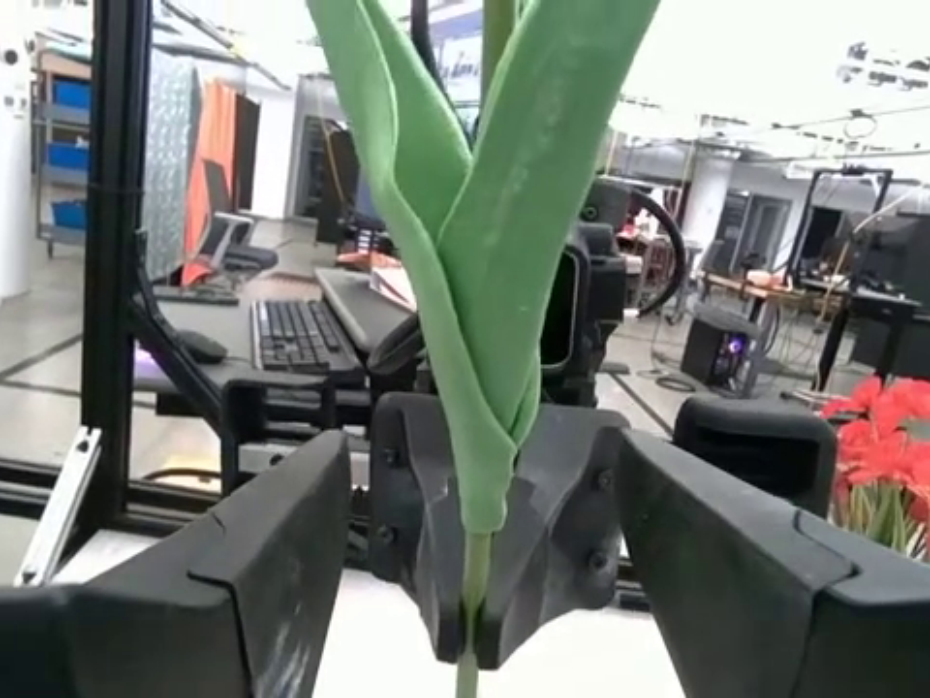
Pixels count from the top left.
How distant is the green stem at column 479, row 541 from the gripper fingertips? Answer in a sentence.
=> Distance from the claw tips to the green stem at column 479, row 541 is estimated at 1.8 cm.
